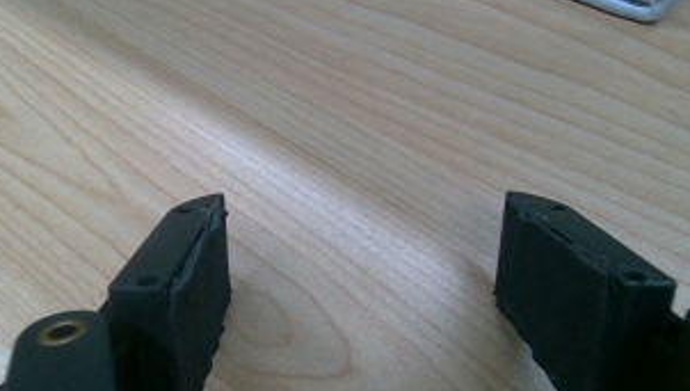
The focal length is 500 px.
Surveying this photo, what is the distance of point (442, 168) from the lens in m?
0.13

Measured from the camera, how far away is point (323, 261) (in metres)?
0.11

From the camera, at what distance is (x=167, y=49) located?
0.477 feet

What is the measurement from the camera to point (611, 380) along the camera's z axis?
0.07 metres

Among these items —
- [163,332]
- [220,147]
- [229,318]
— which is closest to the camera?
[163,332]

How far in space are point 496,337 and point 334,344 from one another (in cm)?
3.5

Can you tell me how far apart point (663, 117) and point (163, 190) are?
0.14 metres

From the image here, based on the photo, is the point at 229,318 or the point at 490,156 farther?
the point at 490,156

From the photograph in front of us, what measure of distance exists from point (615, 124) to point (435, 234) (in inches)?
2.46

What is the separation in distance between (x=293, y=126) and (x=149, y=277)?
76 mm

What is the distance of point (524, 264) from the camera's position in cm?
8.5

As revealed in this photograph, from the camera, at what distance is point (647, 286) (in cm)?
6.4

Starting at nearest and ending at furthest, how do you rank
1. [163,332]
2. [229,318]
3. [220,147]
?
[163,332]
[229,318]
[220,147]

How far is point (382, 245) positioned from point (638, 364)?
0.192 feet

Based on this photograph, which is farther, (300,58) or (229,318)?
(300,58)

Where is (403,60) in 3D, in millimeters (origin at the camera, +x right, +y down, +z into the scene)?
(17, -39, 146)

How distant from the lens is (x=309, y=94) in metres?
0.14

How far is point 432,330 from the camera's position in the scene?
4.23 inches

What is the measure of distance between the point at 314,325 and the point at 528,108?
0.08m

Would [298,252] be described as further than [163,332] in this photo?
Yes

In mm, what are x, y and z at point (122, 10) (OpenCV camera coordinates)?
(-71, -59, 154)

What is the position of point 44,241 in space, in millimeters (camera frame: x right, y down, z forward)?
(-71, 11, 113)

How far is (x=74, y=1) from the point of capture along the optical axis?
0.15 meters
